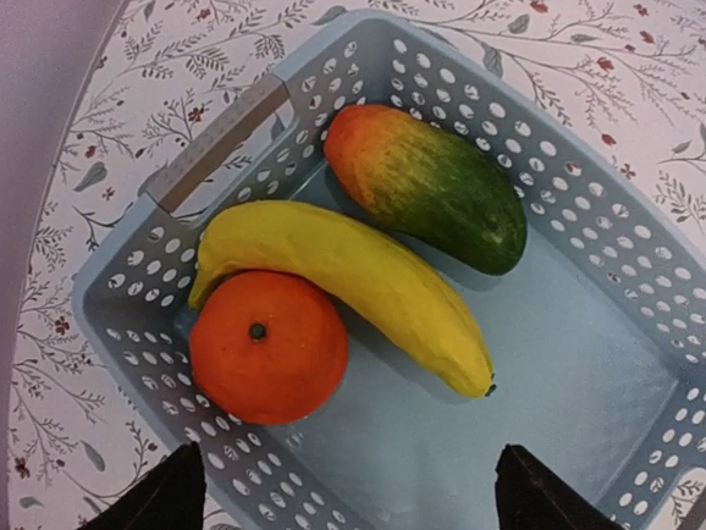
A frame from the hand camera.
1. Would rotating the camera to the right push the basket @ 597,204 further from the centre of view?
no
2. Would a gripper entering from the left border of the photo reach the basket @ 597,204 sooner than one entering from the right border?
no
